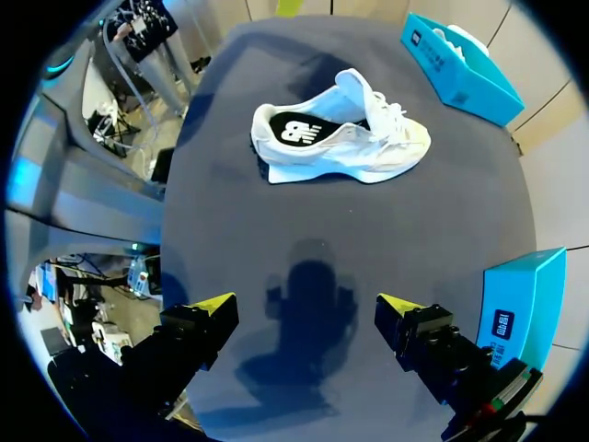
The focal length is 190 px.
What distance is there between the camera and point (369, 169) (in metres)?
0.263

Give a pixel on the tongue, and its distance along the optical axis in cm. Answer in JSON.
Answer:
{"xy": [353, 87], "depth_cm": 18.3}

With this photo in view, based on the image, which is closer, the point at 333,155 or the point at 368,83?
the point at 333,155

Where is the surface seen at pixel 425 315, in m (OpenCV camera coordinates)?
(0.052, 0.039, 0.067)

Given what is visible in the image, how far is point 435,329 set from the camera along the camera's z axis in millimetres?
62

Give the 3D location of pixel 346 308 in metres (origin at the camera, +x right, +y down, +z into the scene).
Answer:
(0.060, 0.124, 0.273)

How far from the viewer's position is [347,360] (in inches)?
10.15

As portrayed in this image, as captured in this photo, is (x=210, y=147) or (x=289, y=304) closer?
(x=289, y=304)

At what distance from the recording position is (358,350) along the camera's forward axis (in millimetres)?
260

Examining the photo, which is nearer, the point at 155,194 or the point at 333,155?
the point at 333,155

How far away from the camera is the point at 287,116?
0.237 meters

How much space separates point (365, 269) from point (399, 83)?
442 millimetres

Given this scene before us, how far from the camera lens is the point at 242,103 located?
34.1 centimetres

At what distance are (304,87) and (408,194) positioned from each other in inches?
12.16

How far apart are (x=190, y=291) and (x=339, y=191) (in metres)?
0.309

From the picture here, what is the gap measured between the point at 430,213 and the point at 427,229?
0.030 m

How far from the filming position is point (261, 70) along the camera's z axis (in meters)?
0.360

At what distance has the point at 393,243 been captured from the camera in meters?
0.284
